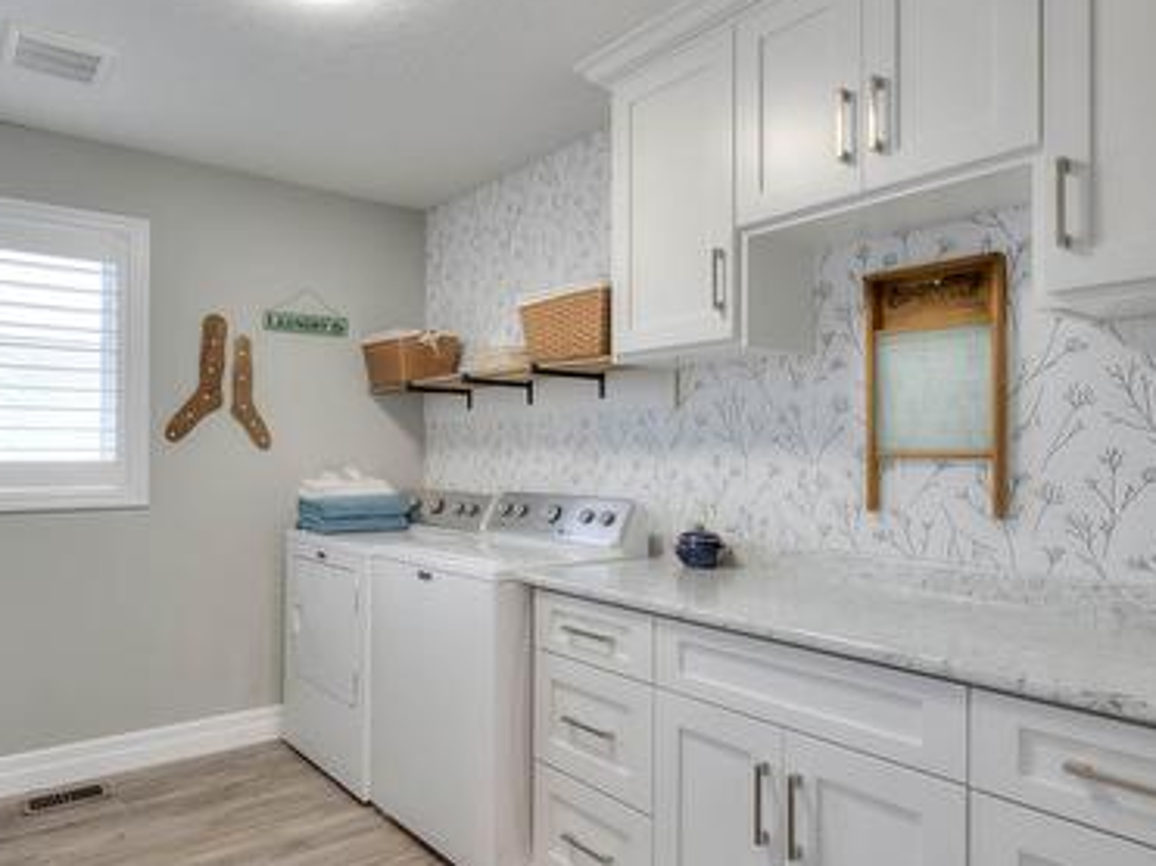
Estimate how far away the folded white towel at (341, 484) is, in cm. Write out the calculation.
Endpoints: (298, 491), (395, 488)
Real size ≈ 39.9 cm
Size in the image = sqrt((395 - 298)^2 + (491 - 488)^2) = 97 px
Focal length ≈ 790 px
Depth = focal length * real size / size in the image = 790 * 39.9 / 97 = 325.0 cm
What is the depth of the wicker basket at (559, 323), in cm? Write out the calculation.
Endpoints: (519, 323), (611, 323)
Real size ≈ 28.6 cm
Size in the image = 611 - 519 = 92 px
Depth = focal length * real size / size in the image = 790 * 28.6 / 92 = 245.6 cm
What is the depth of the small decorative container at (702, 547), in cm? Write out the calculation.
Endpoints: (674, 549), (729, 549)
Real size ≈ 15.7 cm
Size in the image = 729 - 674 = 55 px
Depth = focal length * real size / size in the image = 790 * 15.7 / 55 = 225.5 cm
